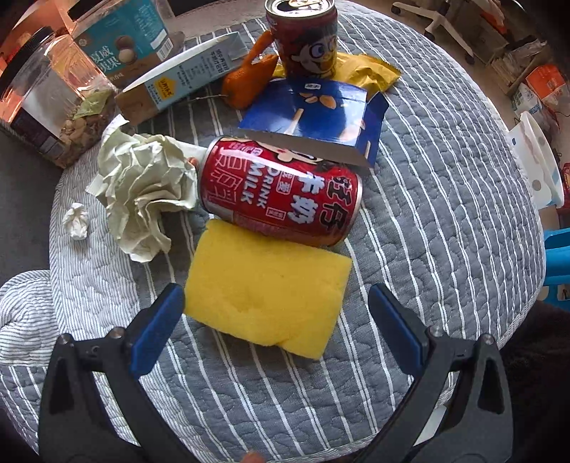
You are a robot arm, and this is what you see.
Does the camera see the spot at pixel (90, 168) from a shorter distance than the spot at pixel (356, 275)? no
Say whether the spot at pixel (263, 68) is located less than 6 centimeters from the camera that shot this. no
Need to know how much deeper the spot at pixel (342, 109) is than the spot at pixel (249, 186). [centimetres] 2.9
Has the spot at pixel (281, 398) got more than 7.7 centimeters of space between it and the camera? yes
How far apart, point to point, are the spot at pixel (90, 168) and the spot at pixel (281, 398), in centimetres? 28.1
